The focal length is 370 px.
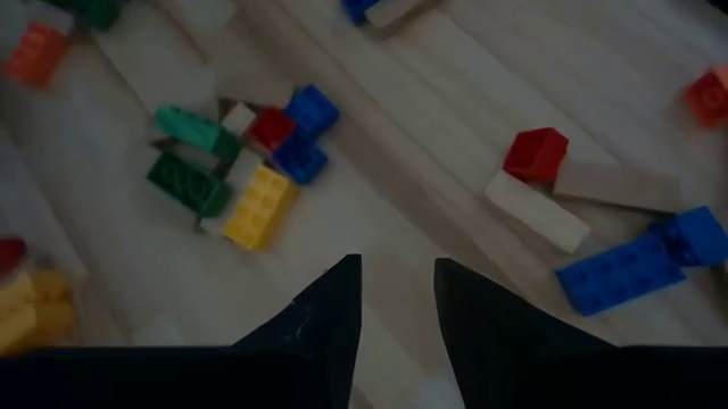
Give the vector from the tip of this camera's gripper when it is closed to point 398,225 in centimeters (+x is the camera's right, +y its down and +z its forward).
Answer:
(1.4, -0.4, 18.1)

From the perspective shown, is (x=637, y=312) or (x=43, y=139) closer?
(x=637, y=312)

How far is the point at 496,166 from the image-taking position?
28.4 centimetres

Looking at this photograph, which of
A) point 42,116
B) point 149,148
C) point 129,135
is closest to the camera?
point 149,148

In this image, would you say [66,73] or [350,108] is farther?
[66,73]

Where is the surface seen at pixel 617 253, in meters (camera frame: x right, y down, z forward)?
(0.162, 0.031, 0.238)

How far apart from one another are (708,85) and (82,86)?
21.63 inches

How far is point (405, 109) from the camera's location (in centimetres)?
30.7

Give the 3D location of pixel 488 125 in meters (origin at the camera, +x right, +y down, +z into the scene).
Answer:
(0.095, -0.064, 0.290)

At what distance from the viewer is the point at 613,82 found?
27.7cm

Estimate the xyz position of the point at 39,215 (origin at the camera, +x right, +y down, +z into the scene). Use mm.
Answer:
(-329, 9, 367)

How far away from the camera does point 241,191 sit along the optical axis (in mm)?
305

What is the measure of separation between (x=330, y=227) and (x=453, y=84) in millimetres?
154

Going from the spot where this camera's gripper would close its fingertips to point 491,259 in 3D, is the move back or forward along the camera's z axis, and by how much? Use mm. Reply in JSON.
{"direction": "forward", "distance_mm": 162}

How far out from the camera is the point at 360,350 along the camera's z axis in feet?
0.913

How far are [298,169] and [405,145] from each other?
89mm

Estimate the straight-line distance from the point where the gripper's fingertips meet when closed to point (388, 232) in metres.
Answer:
0.182

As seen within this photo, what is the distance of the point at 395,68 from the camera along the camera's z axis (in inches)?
12.44

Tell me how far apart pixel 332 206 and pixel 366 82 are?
0.366 feet

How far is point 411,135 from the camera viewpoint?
0.302 metres

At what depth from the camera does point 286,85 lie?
0.319 metres

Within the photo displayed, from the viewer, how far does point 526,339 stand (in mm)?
61

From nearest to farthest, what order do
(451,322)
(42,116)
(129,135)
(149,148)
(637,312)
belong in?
(451,322), (637,312), (149,148), (129,135), (42,116)

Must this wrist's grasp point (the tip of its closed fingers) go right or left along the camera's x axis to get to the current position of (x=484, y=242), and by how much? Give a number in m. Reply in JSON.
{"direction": "right", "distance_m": 0.076}

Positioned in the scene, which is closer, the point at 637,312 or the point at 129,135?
the point at 637,312

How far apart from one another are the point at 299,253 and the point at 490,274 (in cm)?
14.9

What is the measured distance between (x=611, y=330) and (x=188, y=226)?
1.088 feet
